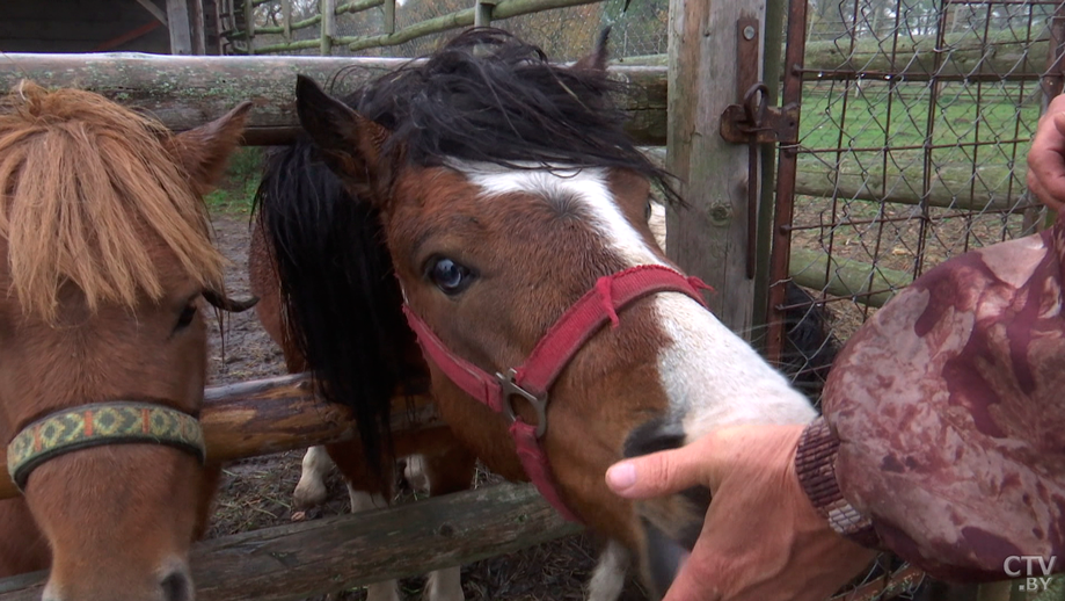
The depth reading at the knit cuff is 46.2 centimetres.
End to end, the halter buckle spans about 6.7 centimetres.
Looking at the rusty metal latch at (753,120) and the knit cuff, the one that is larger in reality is the rusty metal latch.
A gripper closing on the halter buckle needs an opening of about 4.1 centimetres.
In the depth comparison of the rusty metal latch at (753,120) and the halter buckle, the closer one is the halter buckle.
